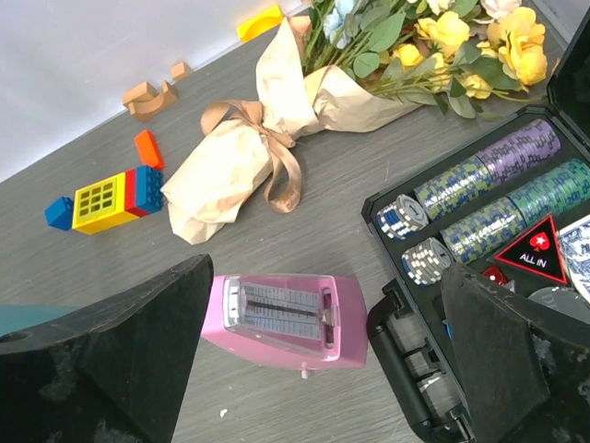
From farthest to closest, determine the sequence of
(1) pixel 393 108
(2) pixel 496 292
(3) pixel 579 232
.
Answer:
1. (1) pixel 393 108
2. (3) pixel 579 232
3. (2) pixel 496 292

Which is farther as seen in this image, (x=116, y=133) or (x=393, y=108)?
(x=116, y=133)

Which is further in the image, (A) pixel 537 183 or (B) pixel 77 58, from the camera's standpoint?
(B) pixel 77 58

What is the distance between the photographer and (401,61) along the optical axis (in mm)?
461

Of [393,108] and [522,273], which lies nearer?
[522,273]

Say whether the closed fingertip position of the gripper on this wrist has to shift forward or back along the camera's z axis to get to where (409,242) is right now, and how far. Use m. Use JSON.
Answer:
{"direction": "forward", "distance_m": 0.230}

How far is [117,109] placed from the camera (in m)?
0.73

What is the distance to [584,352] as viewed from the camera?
0.203ft

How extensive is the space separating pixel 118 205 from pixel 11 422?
22.51 inches

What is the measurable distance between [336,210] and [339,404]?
215 mm

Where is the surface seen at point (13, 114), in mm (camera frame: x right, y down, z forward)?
(-458, -174, 693)

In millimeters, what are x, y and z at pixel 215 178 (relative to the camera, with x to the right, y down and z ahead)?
(-96, -53, 502)

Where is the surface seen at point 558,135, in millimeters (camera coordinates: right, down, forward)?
(244, -80, 346)

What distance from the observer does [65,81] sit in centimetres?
66.5

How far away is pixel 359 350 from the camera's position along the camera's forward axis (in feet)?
1.30

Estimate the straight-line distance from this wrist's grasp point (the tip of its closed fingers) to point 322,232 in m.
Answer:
0.33

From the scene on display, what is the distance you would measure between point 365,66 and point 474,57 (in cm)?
11.8

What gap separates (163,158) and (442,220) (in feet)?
1.44

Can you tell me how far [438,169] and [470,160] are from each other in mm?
34

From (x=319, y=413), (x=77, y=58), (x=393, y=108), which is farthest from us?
(x=77, y=58)

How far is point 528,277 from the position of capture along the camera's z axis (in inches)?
12.51

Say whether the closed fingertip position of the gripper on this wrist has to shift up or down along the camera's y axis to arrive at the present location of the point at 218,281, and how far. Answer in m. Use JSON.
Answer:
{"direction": "down", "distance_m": 0.024}

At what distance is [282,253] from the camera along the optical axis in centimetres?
49.3

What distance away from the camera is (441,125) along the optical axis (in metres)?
0.46

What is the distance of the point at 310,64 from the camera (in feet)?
1.73

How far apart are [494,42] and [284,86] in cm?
23.9

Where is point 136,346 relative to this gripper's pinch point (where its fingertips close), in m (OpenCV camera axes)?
(-0.048, 0.012, -0.051)
